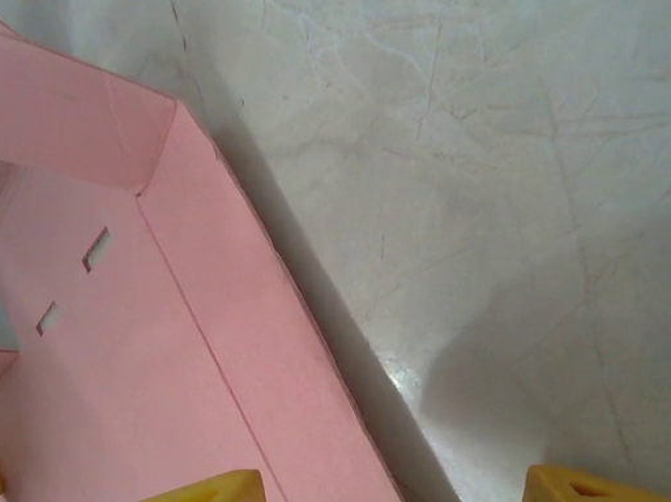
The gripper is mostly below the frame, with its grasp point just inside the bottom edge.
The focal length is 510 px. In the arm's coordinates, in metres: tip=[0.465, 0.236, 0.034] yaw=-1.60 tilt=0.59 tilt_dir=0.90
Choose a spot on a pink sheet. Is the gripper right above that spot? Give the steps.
Pink sheet: at (169, 381)
Going straight down, the gripper lands at: (431, 461)
Gap right in the image: about -0.085 m
Gap up in the image: about 0.006 m
Image right, in the arm's axes = (cos(yaw), sin(yaw)) = (cos(-1.60), sin(-1.60)) = (-0.029, -1.000)
Image up, in the arm's axes = (-sin(yaw), cos(yaw)) = (1.000, -0.029)
Move = gap right * image right + gap up * image up = -0.085 * (-0.029, -1.000) + 0.006 * (1.000, -0.029) = (0.008, 0.085) m
Goal = tip + move = (0.465, 0.236) + (0.008, 0.085) = (0.473, 0.321) m
Length of the move = sqrt(0.008^2 + 0.085^2) = 0.085 m
Lined up (within 0.02 m)? 0.085 >= 0.02, so no
